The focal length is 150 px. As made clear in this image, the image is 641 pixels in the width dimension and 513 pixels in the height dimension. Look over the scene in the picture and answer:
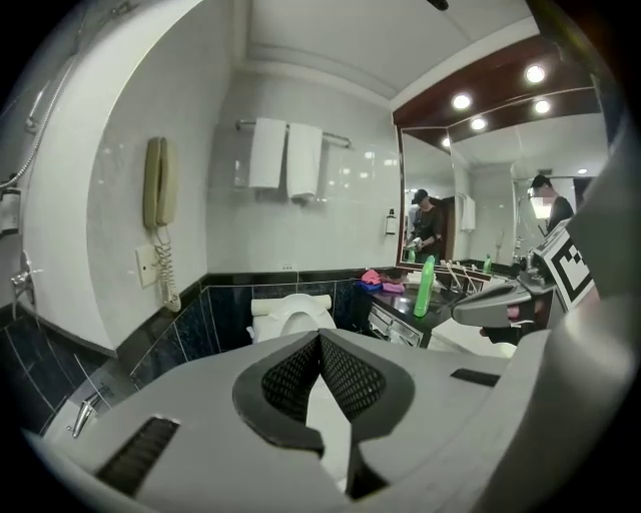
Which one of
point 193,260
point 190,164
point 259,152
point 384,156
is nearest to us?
point 190,164

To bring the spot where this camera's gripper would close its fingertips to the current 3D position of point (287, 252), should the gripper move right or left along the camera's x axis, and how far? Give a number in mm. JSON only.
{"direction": "left", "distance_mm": 175}

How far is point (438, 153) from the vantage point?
91.0 cm

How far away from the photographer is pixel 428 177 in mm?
944

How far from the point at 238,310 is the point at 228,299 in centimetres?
8.0

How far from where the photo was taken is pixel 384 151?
0.881m

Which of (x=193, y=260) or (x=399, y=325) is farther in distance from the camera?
(x=399, y=325)

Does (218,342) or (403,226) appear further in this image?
(403,226)

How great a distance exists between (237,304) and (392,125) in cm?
159.0

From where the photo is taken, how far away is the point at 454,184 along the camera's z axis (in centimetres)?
89.5

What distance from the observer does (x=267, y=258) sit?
73.8cm

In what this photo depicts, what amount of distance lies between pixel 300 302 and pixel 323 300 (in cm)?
22.6

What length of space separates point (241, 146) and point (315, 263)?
28.38 inches

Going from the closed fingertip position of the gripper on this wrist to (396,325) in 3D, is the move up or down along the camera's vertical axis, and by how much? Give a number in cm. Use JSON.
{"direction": "down", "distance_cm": 25.6}

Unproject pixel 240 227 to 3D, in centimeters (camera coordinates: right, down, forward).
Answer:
(-38.1, -13.3, 67.3)

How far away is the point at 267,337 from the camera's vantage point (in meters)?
0.533

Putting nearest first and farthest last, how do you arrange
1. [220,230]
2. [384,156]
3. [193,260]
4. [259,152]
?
1. [193,260]
2. [259,152]
3. [220,230]
4. [384,156]

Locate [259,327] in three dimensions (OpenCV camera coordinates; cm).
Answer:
(-27.1, 32.1, 61.7)

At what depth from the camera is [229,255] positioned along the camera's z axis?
0.674 metres

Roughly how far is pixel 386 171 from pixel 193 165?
107.0 centimetres

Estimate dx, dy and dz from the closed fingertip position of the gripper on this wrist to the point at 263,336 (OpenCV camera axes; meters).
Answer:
(-0.229, 0.262, 0.423)

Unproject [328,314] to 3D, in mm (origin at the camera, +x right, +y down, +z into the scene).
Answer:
(33, 256, 637)

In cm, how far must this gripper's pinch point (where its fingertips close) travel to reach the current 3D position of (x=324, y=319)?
55.5

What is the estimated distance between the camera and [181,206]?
0.400m

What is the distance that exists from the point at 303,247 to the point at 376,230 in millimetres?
484

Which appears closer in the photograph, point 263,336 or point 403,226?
point 263,336

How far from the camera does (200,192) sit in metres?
0.530
